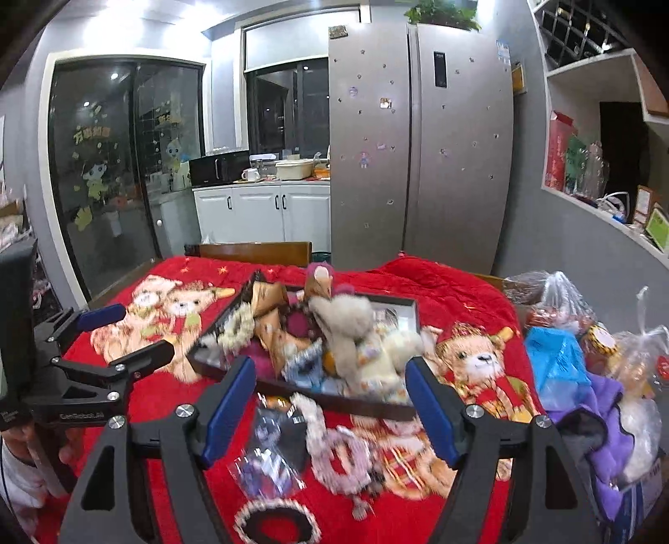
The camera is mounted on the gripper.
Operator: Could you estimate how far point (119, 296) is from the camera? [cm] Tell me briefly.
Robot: Seen from the camera, point (119, 296) lies at a depth of 49.0cm.
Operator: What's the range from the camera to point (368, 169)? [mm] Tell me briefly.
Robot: The estimated depth of point (368, 169) from the camera is 1111mm.
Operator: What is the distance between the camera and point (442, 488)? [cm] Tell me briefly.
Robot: The z-distance from the camera to point (442, 488) is 18.6cm.
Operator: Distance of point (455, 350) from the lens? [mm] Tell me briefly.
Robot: From the lens, point (455, 350) is about 342mm away.
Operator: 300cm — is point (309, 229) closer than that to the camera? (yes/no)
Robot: Yes.
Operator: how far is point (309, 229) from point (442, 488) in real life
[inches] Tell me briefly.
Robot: The real-world distance between point (442, 488) and point (309, 229) is approximately 69.5in.
